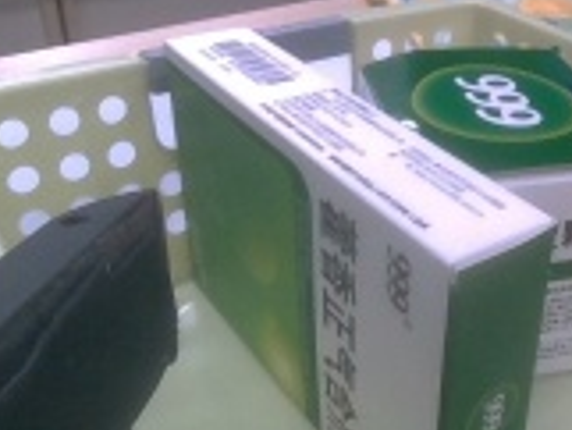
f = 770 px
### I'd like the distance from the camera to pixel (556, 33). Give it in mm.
279 mm, roughly.

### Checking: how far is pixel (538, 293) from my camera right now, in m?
That's 0.158 m.

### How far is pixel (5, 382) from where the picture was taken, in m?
0.069 m from the camera.

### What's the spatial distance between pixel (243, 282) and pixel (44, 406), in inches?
It comes to 6.8 in.

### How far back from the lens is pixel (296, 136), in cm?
Estimated at 18.8 cm.

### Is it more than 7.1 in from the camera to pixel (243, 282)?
Yes.

